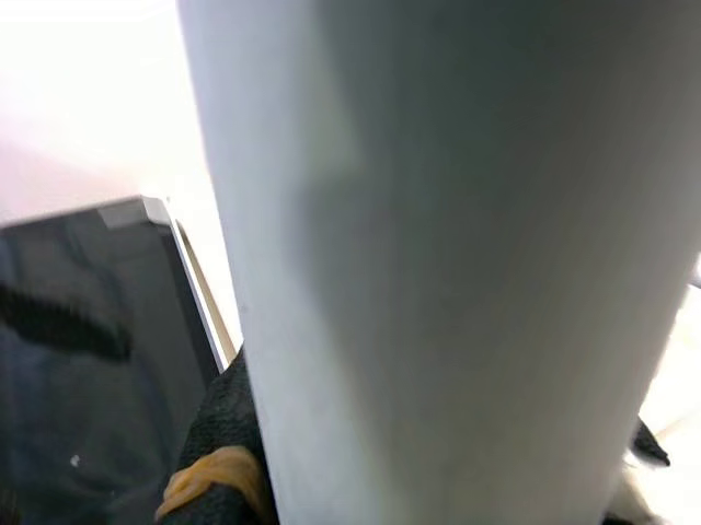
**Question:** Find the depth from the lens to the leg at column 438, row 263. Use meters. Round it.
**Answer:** About 0.05 m.

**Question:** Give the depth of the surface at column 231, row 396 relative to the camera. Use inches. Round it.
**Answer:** About 3 in.

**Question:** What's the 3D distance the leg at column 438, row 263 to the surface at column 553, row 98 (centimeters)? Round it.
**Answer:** About 2 cm.

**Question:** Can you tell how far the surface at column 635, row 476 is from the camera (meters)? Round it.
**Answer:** About 0.07 m.

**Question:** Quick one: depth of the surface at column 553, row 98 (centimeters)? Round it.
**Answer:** About 4 cm.

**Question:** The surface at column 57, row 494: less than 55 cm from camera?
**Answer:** Yes.

